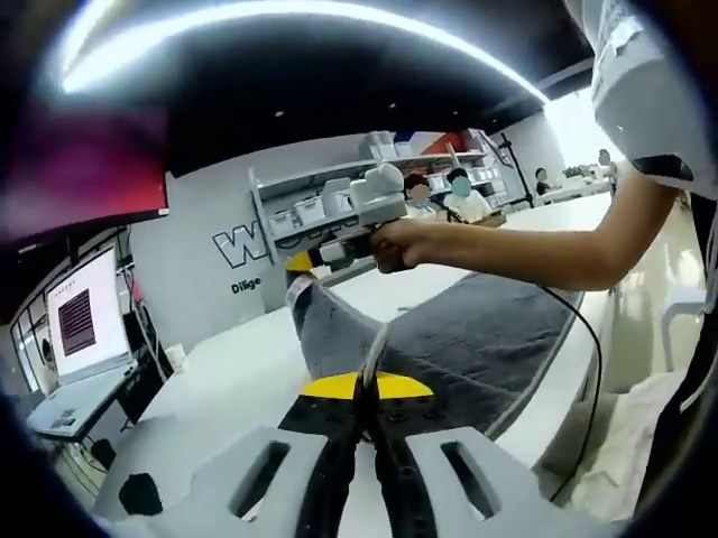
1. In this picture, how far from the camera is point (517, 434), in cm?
About 9.4 cm.
